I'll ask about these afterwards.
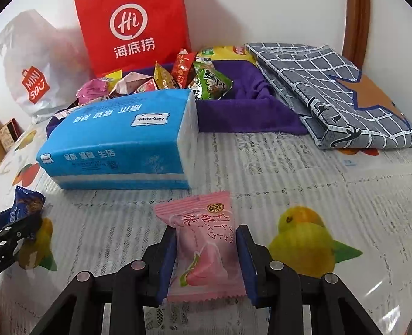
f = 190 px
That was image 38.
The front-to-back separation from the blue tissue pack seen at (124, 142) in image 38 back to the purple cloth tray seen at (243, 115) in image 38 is 7.5 centimeters.
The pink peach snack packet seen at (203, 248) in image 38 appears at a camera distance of 9.1 centimeters.
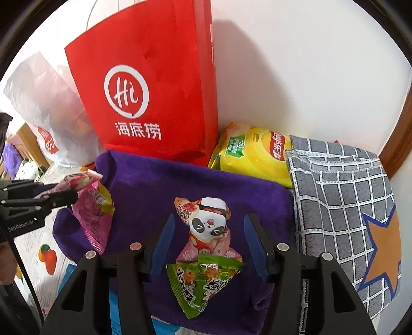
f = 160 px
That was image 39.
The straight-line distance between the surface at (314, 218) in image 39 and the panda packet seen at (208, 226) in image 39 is 12.3 centimeters.
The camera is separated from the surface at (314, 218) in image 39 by 15.1 centimeters.
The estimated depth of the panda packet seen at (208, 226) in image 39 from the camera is 15.2 centimeters.
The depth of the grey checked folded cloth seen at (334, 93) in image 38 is 24.0 centimeters.
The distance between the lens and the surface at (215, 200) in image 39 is 17.6 centimeters.
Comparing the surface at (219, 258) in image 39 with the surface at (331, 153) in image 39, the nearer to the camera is the surface at (219, 258) in image 39.
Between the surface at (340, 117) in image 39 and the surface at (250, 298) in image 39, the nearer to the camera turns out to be the surface at (250, 298) in image 39.
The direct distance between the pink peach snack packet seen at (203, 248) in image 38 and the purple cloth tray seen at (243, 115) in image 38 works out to 14.9 centimeters.
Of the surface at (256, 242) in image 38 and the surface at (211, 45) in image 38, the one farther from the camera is the surface at (211, 45) in image 38.
